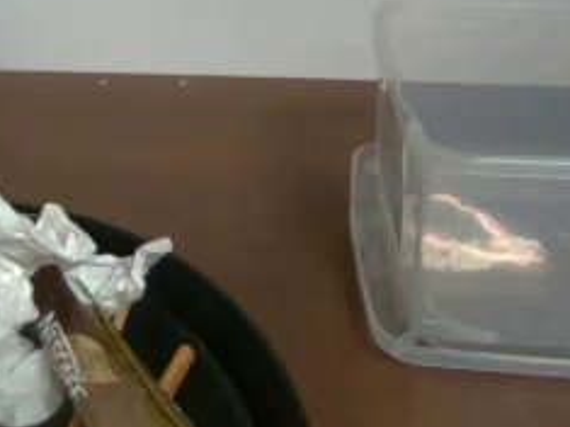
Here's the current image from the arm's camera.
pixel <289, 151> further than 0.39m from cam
Yes

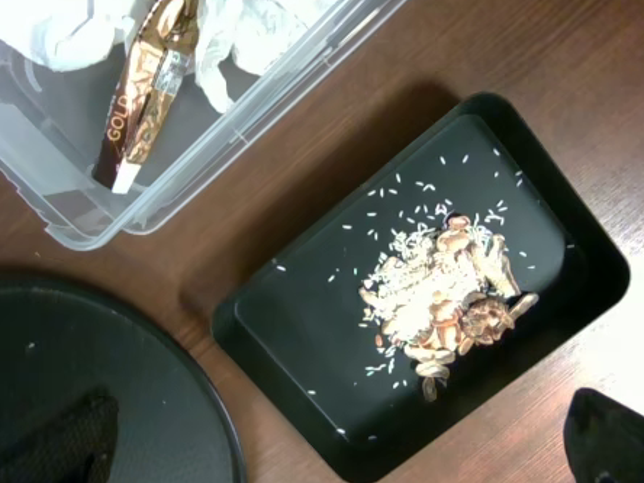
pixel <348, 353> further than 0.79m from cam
No

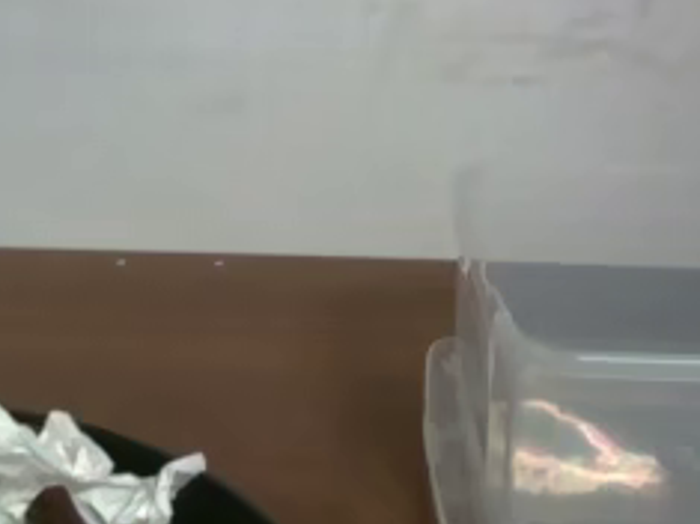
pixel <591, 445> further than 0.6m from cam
No

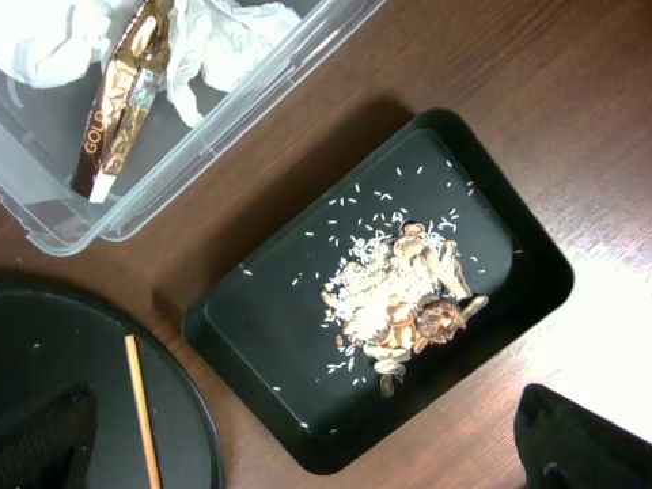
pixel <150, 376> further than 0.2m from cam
Yes

